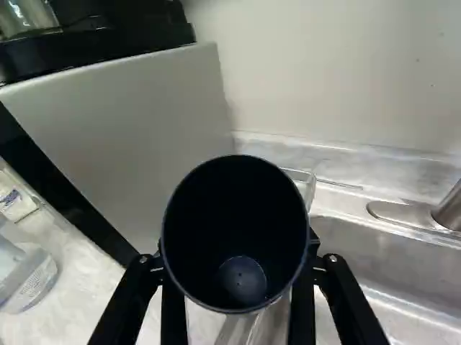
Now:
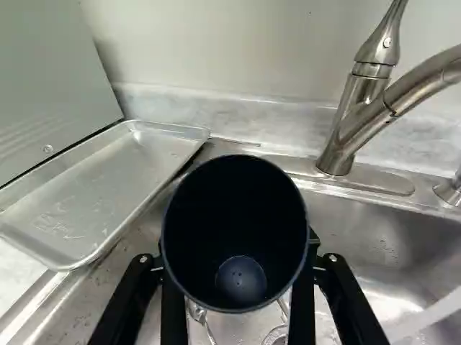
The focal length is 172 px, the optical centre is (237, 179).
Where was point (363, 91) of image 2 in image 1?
out of view
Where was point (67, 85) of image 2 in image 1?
[214, 145]
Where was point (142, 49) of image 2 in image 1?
[259, 109]
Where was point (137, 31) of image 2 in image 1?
[259, 96]
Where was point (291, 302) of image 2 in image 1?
on the gripper
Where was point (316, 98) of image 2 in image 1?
[430, 152]
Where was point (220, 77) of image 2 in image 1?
[329, 131]
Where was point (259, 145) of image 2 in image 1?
[362, 189]
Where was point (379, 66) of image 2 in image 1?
out of view
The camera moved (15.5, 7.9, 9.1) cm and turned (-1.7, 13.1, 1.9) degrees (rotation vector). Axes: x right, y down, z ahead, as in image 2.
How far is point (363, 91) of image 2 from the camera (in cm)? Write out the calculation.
In image 1: out of view, so can't triangulate
Depth by eye ≈ 21.0 cm
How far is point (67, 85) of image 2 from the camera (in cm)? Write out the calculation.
In image 1: (214, 145)
Lens distortion: too large to triangulate
Depth by eye ≈ 29.9 cm
